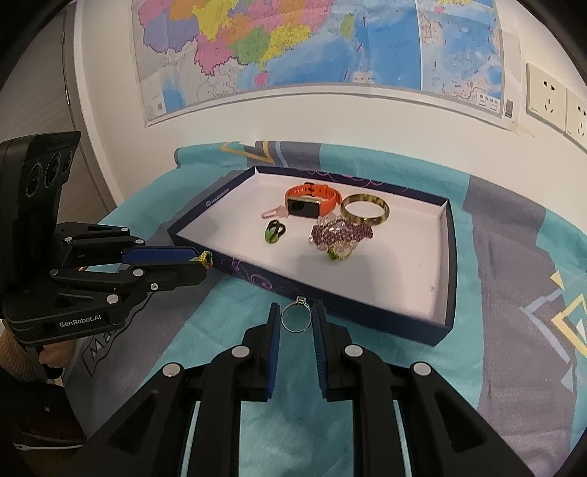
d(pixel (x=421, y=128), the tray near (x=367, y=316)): 30 cm
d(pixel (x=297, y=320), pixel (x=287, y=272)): 5 cm
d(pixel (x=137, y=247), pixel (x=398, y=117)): 37 cm
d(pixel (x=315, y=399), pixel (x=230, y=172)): 41 cm
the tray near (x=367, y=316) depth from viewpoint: 15 cm
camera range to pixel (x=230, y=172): 41 cm
